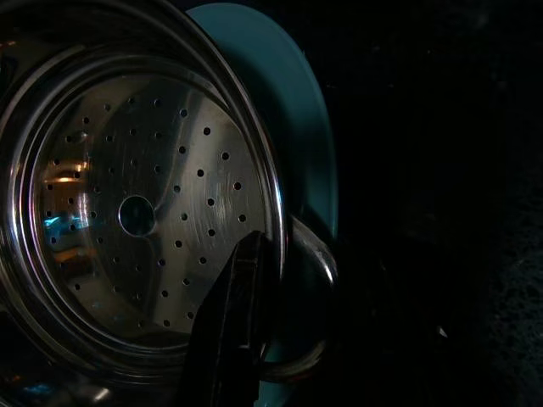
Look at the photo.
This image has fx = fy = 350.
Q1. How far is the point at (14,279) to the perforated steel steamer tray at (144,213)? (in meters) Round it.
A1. Around 0.09 m

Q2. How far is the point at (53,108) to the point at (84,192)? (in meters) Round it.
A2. Around 0.05 m

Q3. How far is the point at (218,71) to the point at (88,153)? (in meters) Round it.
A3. Around 0.13 m

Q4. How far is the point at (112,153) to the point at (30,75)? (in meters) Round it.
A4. Around 0.05 m

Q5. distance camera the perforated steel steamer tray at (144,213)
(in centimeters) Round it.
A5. Around 19 cm

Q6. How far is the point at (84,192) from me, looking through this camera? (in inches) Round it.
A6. Around 8 in

